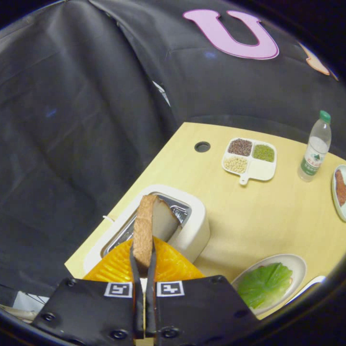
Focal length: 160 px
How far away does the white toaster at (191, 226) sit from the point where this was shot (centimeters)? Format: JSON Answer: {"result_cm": 18.4}
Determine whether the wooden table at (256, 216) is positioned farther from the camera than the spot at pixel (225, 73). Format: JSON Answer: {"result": false}
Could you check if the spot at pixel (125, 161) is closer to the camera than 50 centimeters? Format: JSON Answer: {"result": false}
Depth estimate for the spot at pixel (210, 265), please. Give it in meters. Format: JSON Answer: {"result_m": 0.270}
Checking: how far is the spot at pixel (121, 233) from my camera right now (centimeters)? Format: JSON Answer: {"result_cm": 20.6}
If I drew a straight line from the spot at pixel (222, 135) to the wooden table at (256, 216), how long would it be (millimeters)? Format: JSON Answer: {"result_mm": 347}
